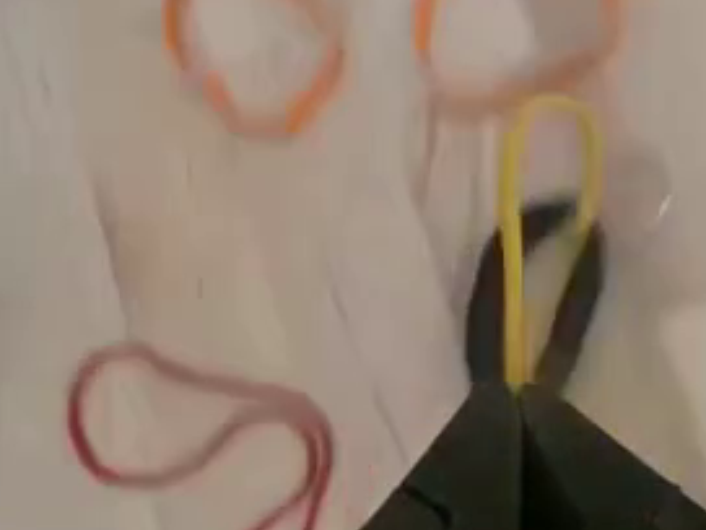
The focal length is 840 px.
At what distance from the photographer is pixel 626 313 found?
0.216 metres

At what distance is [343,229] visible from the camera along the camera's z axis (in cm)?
24.0

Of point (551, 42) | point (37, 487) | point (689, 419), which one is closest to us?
point (689, 419)

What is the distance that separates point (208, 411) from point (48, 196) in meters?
0.084

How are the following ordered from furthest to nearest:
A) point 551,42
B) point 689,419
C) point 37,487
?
point 37,487 → point 551,42 → point 689,419

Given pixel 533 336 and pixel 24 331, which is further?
pixel 24 331

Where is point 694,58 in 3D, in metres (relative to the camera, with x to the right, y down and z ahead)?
(0.093, -0.056, 0.220)

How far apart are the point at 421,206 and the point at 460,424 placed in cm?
14.9

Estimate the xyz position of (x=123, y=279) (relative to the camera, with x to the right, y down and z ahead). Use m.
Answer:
(-0.066, 0.004, 0.255)

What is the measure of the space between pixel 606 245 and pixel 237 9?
130 mm

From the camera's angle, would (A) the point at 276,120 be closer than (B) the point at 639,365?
No

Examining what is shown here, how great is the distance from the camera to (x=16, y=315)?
0.263 metres

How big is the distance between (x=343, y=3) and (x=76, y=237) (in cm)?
10.5

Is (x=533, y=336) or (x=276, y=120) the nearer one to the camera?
(x=533, y=336)

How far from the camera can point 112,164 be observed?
26.1 centimetres

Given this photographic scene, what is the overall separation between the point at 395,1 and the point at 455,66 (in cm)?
2.7

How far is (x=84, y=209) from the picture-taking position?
0.262m

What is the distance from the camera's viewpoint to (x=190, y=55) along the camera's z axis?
10.21 inches

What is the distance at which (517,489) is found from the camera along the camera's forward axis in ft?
0.245

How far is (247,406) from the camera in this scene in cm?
24.0

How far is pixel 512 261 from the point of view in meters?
0.222

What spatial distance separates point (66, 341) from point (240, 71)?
9.4cm

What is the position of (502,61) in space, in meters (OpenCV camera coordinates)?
(0.042, -0.057, 0.234)
